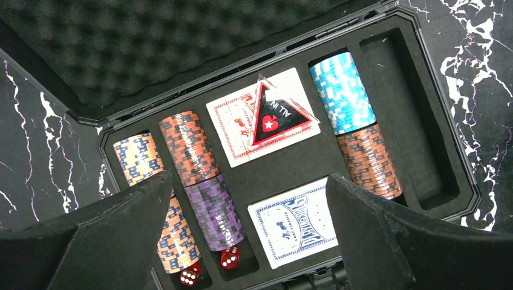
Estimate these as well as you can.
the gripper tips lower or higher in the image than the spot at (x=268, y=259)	higher
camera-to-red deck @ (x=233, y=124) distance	9.7 in
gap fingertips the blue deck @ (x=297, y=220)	4.7 in
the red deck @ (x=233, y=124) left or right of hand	left
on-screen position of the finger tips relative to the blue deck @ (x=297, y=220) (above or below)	above
